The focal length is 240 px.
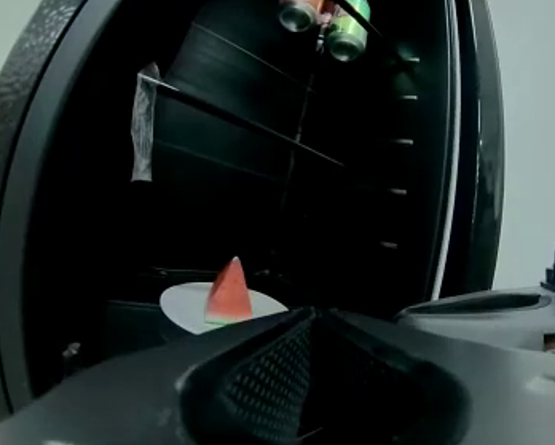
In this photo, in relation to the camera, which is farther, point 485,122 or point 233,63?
point 233,63

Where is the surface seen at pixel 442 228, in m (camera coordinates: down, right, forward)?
(0.011, 0.184, 0.233)

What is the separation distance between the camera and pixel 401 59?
0.289m

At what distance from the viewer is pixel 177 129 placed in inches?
14.42

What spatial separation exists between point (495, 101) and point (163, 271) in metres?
0.544

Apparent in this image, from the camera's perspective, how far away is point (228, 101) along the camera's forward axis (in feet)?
1.317

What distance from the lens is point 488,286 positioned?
20.4 centimetres

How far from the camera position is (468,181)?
0.214 meters

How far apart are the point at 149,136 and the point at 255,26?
39.2cm

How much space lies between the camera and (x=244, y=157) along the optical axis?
0.429 meters

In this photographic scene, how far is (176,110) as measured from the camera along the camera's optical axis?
360mm

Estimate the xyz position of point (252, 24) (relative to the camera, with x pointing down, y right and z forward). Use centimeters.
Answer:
(-38.3, -6.2, 38.4)

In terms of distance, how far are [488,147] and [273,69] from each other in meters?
0.406

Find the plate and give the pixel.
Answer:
[190, 307]

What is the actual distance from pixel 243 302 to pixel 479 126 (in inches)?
13.24

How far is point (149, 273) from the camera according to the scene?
38.4cm

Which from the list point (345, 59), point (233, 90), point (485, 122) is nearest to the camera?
point (485, 122)

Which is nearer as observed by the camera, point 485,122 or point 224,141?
point 485,122
